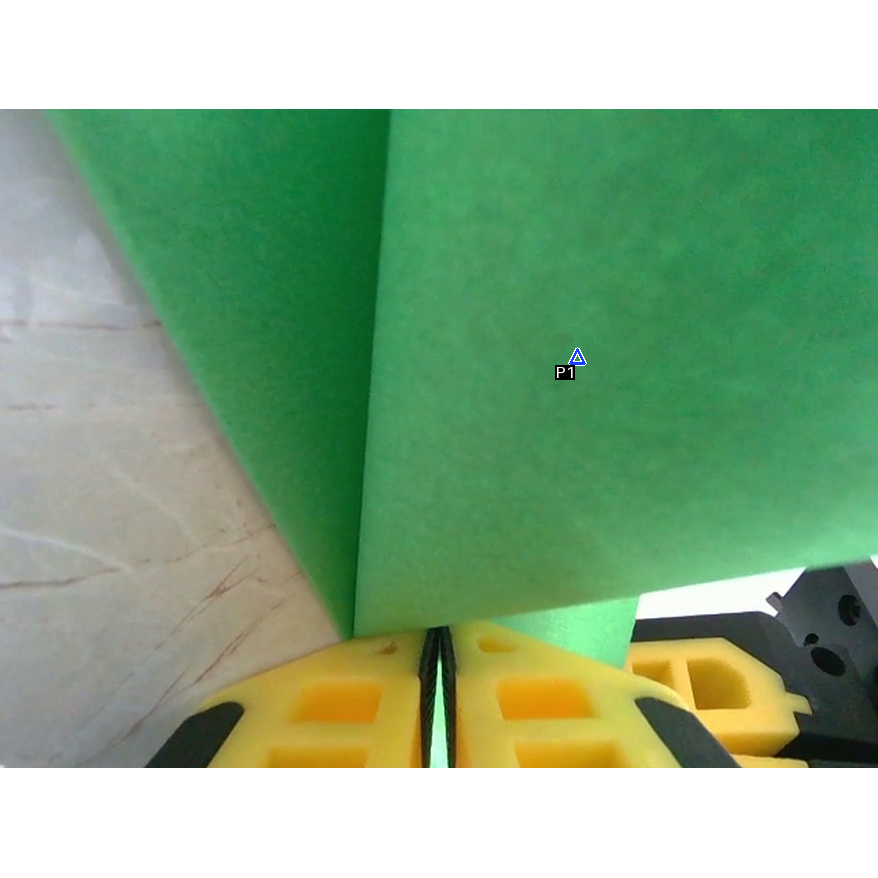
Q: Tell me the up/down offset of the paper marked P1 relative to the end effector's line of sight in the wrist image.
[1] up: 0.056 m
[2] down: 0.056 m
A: 1
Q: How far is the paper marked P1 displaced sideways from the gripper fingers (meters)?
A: Right: 0.014 m
